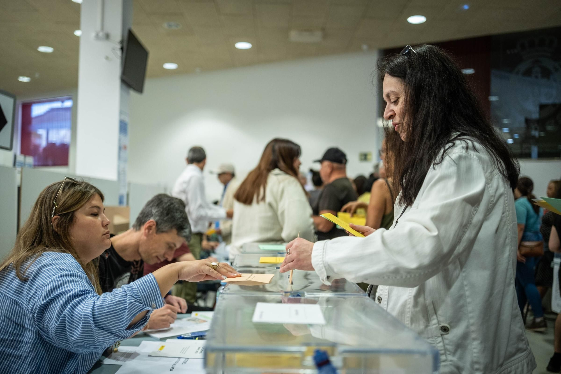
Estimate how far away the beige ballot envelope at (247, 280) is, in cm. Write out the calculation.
Endpoints: (224, 279), (271, 279)
Actual size ~ 13.0 cm
Size in pixels = 271 - 224 = 47 px
Focal length ~ 430 px
Depth = focal length * actual size / size in pixels = 430 * 13.0 / 47 = 118.9 cm
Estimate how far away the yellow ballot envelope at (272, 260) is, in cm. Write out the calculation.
Endpoints: (259, 260), (283, 260)
Actual size ~ 8.8 cm
Size in pixels = 283 - 259 = 24 px
Depth = focal length * actual size / size in pixels = 430 * 8.8 / 24 = 157.7 cm
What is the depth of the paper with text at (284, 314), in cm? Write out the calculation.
Endpoints: (253, 314), (323, 316)
Actual size ~ 14.3 cm
Size in pixels = sqrt((323 - 253)**2 + (316 - 314)**2) = 70 px
Depth = focal length * actual size / size in pixels = 430 * 14.3 / 70 = 87.8 cm
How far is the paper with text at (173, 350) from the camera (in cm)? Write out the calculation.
Endpoints: (149, 353), (203, 355)
Actual size ~ 19.2 cm
Size in pixels = sqrt((203 - 149)**2 + (355 - 353)**2) = 54 px
Depth = focal length * actual size / size in pixels = 430 * 19.2 / 54 = 152.9 cm
